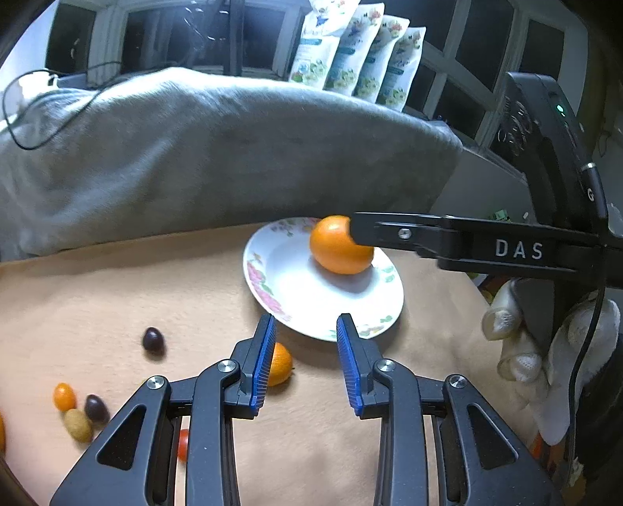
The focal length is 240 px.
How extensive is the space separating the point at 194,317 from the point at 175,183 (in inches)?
5.31

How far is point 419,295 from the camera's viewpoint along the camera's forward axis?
0.981ft

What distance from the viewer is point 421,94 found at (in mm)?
1039

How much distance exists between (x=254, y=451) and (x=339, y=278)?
207mm

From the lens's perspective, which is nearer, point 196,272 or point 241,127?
point 241,127

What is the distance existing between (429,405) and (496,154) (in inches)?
81.42

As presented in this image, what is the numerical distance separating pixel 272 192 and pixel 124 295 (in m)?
0.208

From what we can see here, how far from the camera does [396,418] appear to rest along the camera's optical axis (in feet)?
0.171

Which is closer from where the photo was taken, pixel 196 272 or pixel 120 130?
pixel 120 130

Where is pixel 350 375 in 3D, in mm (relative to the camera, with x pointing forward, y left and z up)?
(80, -15, -45)

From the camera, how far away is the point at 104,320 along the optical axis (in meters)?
0.169

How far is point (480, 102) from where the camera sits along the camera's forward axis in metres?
1.114

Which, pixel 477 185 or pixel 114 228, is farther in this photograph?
pixel 477 185

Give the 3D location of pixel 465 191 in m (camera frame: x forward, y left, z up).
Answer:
(0.450, -0.347, 0.139)

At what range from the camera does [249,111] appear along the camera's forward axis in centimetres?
20.0

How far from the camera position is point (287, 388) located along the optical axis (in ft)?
0.591

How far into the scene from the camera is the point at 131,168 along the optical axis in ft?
0.578

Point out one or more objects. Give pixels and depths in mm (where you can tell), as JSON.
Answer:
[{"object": "small mandarin", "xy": [281, 364], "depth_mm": 171}, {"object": "white floral plate", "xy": [280, 272], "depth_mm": 265}, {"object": "large orange", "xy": [339, 244], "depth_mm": 250}, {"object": "orange cherry tomato", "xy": [64, 396]}]
